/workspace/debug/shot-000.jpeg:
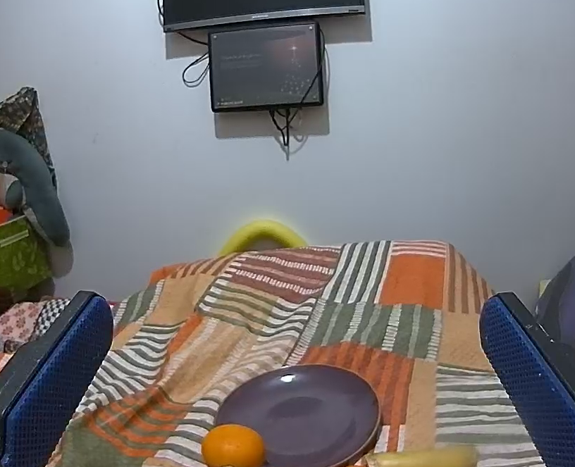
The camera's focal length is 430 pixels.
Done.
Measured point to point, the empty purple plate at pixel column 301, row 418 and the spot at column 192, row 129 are 1.28 m apart.
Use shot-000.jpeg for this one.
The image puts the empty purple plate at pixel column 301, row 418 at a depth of 0.49 m.
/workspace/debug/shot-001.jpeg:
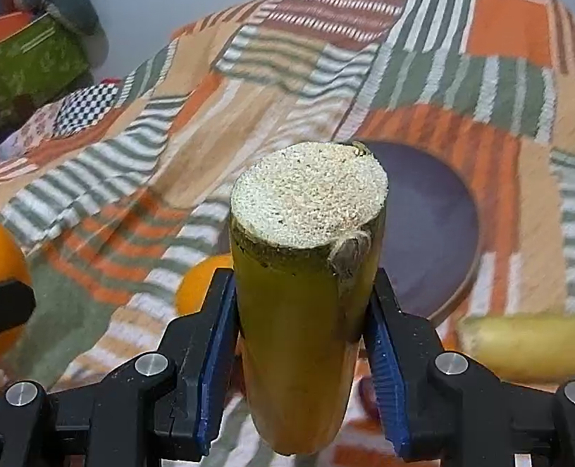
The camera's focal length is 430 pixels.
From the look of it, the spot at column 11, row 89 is 1.21 m from the camera.
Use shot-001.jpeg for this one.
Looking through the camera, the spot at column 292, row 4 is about 0.57 m away.
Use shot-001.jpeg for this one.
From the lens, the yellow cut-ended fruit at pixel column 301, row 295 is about 0.09 m away.
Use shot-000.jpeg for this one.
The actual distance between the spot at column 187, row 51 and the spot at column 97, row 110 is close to 0.45 m.
